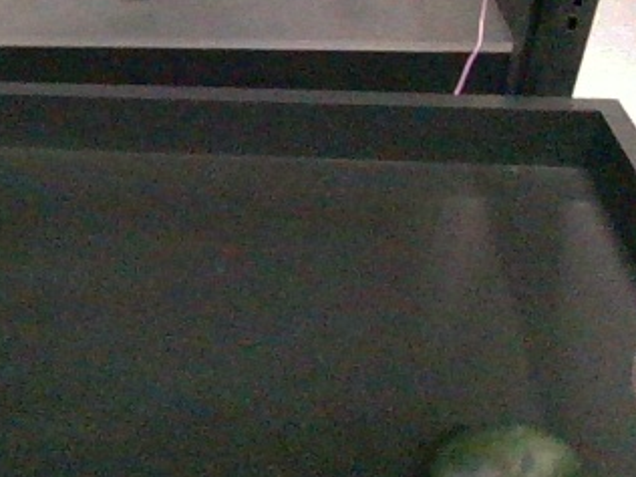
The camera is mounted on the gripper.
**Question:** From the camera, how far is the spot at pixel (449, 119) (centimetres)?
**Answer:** 86.1

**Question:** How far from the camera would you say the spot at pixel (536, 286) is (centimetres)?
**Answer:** 74.3

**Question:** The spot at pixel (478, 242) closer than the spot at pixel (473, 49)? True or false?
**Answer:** true

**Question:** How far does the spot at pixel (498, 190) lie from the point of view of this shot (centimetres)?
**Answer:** 85.7

